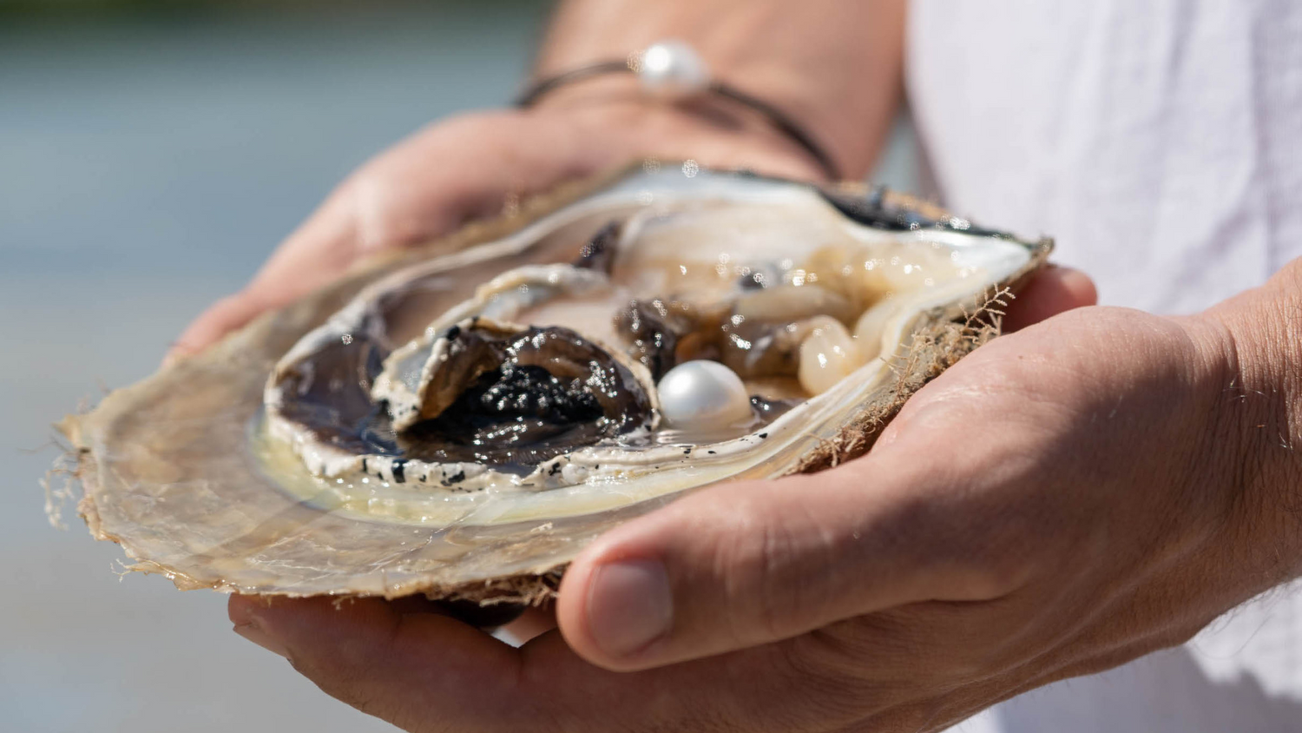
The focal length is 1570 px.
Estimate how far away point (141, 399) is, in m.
0.258
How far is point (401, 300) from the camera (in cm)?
28.7
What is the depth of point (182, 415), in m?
0.259
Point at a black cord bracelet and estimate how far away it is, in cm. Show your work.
Pixel: (677, 85)
Edge pixels: (539, 80), (833, 161)
Size in the image = √((833 − 539)² + (161 − 80)²) = 305 px
Physical size ≈ 7.4 cm
Depth = focal length × physical size ÷ size in the image = 1570 × 7.4 ÷ 305 = 38.1 cm
